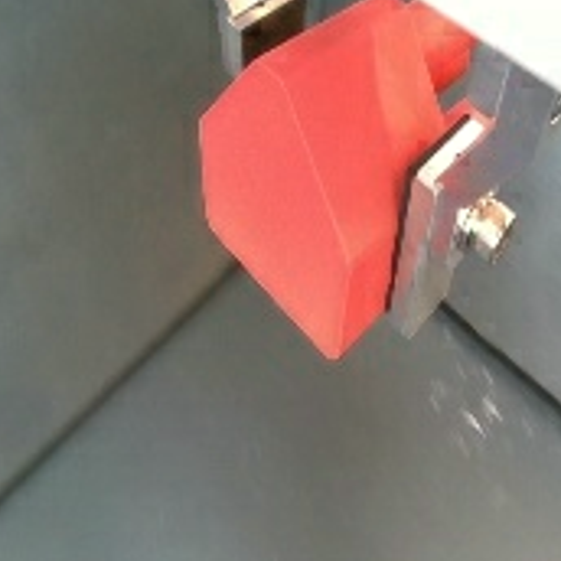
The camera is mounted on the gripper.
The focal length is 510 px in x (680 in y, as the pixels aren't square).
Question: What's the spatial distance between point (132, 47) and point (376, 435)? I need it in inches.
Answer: Straight line: 9.1 in.

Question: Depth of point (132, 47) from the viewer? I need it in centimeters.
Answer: The camera is 32.0 cm from point (132, 47).

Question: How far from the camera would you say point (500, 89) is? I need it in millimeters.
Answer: Looks like 99 mm.

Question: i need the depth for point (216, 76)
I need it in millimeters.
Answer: About 350 mm from the camera.

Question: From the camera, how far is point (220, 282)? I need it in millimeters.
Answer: About 364 mm.

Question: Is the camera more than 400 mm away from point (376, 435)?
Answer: no

